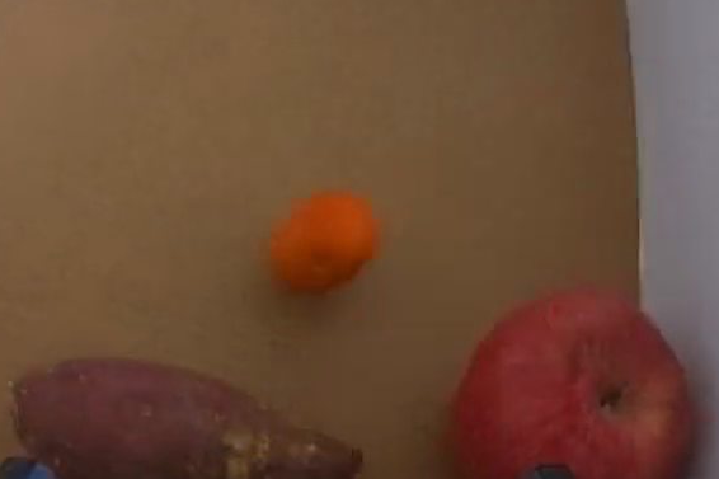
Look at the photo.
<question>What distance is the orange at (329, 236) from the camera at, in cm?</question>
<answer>24 centimeters.</answer>
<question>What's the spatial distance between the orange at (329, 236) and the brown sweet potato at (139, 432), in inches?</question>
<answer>3 inches.</answer>
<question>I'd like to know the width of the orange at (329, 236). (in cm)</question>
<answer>4 centimeters.</answer>
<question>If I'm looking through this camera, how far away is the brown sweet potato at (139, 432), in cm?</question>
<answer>19 centimeters.</answer>
